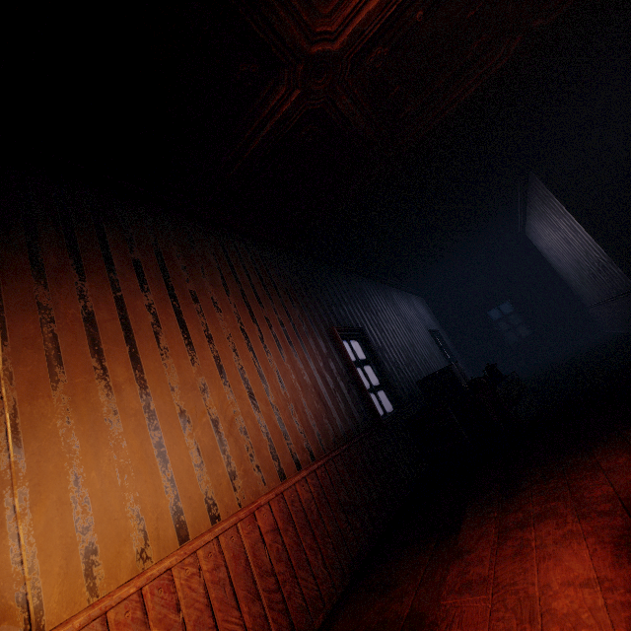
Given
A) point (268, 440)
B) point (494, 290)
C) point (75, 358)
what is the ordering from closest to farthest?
point (75, 358)
point (268, 440)
point (494, 290)

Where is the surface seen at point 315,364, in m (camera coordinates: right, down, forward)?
(0.01, 0.59, 3.84)

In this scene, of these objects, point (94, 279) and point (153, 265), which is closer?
point (94, 279)

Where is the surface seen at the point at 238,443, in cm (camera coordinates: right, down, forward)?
(-59, 97, 240)

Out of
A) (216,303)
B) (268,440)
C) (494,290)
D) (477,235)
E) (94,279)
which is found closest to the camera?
(94,279)

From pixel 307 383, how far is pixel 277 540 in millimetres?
1556

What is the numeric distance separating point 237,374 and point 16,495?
155cm

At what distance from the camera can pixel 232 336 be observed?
2.99m

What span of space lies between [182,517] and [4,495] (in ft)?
2.78

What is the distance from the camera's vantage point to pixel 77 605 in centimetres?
136

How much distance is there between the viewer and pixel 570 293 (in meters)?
9.74

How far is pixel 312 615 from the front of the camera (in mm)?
2064

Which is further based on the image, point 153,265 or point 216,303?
point 216,303

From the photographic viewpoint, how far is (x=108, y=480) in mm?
1680

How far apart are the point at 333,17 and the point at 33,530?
389 cm

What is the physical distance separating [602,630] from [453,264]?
10527mm

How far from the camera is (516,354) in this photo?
1040 centimetres

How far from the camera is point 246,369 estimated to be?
9.53 feet

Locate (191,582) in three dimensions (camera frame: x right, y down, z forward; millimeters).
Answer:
(-657, 1417, 1676)

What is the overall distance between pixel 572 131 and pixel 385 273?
4.54 m

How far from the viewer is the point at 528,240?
34.1 ft

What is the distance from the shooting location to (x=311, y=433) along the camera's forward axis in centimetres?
309
